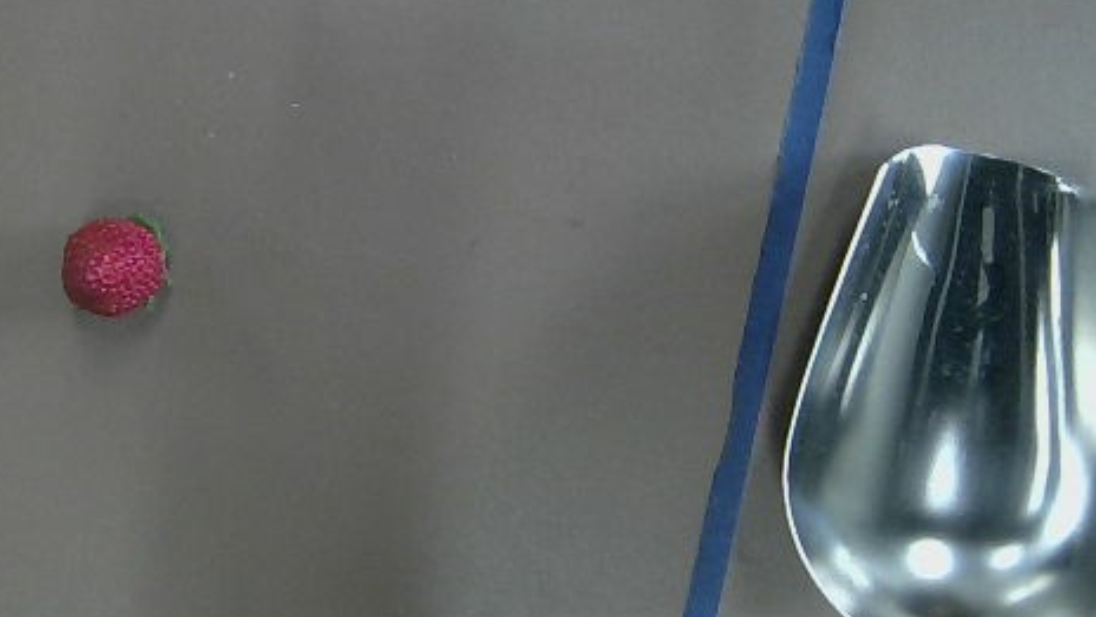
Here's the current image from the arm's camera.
| width of the strawberry | 31 millimeters |
| range to the metal scoop | 315 millimeters |
